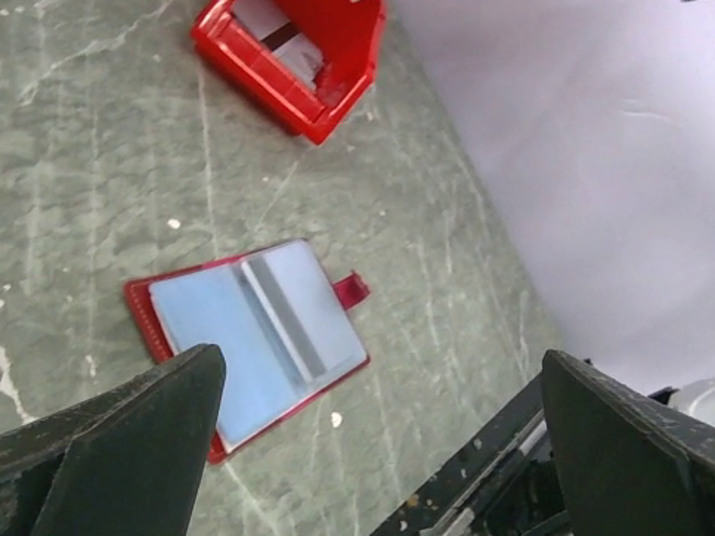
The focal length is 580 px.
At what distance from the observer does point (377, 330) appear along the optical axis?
45.0 cm

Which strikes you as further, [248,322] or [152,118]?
[152,118]

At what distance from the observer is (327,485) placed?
347 mm

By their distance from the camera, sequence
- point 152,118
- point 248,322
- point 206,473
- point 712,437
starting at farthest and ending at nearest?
point 152,118 > point 248,322 > point 206,473 > point 712,437

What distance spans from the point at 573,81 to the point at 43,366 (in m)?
0.648

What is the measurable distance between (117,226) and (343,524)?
0.217 meters

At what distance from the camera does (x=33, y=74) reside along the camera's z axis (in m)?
0.328

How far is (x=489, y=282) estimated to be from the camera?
63.2 centimetres

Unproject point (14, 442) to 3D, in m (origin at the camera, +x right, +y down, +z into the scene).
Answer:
(-0.051, 0.026, 0.087)

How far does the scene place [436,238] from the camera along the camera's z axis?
586 millimetres

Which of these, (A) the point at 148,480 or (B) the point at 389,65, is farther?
(B) the point at 389,65

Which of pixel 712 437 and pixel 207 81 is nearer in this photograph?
pixel 712 437

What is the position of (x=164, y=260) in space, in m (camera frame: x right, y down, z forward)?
(-0.110, -0.004, 0.336)

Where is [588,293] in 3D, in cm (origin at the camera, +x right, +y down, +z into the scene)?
(29.7, 3.2, 72.6)

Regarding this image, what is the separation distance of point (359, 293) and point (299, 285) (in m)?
0.053

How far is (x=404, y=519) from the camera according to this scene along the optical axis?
405 millimetres

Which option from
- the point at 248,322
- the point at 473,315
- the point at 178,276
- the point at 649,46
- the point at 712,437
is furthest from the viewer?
the point at 649,46

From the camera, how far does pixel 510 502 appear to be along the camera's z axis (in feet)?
1.510

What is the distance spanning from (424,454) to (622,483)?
34.7cm

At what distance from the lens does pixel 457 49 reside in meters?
0.775

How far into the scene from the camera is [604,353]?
72.9 centimetres

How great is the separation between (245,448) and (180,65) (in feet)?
0.887

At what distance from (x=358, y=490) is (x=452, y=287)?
0.842ft
